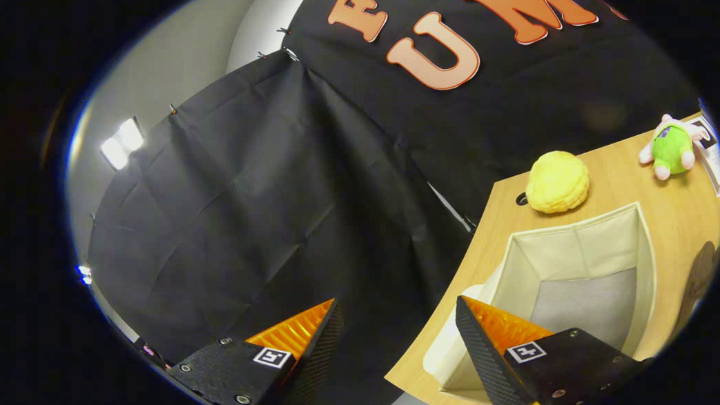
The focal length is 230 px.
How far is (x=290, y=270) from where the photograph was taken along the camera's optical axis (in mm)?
795

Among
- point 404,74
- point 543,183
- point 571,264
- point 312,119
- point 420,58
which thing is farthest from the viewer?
point 312,119

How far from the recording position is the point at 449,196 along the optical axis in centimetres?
108.7

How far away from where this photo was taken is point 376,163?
3.120 feet

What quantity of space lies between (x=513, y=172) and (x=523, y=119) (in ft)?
0.886

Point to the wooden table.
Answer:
(674, 215)

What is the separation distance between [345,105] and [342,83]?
5.63 inches

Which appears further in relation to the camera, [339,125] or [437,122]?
[339,125]

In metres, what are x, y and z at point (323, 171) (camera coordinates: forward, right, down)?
(0.891, -0.149, -0.141)

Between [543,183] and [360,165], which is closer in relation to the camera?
[543,183]

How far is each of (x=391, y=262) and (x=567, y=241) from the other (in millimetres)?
775

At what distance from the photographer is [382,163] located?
0.950 meters

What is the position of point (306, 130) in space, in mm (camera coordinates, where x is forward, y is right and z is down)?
(897, -236, -344)

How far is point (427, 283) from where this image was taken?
97.7 centimetres

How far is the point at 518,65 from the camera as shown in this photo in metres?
0.420

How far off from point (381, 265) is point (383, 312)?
24.3 centimetres

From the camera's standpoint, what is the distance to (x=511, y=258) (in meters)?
0.261

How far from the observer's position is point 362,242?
2.927ft
